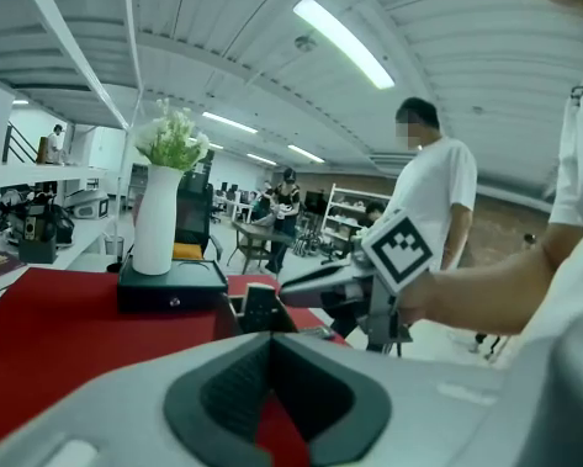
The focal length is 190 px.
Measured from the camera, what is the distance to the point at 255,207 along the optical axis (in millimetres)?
4902

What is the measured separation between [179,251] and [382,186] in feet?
16.428

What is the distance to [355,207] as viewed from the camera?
4860 mm

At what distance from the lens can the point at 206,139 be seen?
0.379 metres

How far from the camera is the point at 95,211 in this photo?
1.008m

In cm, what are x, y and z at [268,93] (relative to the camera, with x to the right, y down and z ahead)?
(-30.8, -223.0, 254.6)

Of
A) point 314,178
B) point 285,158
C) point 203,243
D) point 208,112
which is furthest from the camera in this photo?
point 314,178

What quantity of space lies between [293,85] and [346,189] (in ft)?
11.167

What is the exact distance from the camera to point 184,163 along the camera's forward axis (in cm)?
33.5

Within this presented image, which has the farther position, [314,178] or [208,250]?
[314,178]

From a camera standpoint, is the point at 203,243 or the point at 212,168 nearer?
the point at 203,243

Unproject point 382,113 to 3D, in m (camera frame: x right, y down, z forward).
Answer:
(1.528, -1.939, 2.666)

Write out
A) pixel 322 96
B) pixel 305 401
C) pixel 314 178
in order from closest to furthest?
pixel 305 401
pixel 322 96
pixel 314 178

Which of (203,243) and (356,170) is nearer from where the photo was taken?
(203,243)

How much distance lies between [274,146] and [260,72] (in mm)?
3170

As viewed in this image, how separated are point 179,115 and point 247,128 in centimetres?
393.6

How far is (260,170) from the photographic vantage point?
5.349 meters

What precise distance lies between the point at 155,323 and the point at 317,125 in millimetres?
4271

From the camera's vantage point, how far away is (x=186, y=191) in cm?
139.7

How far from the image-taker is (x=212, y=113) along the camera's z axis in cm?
314.9

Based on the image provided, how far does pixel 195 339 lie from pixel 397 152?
16.014 ft

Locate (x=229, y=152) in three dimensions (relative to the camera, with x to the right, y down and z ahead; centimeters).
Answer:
(-176.2, -243.0, 504.9)

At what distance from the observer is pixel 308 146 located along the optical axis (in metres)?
4.984
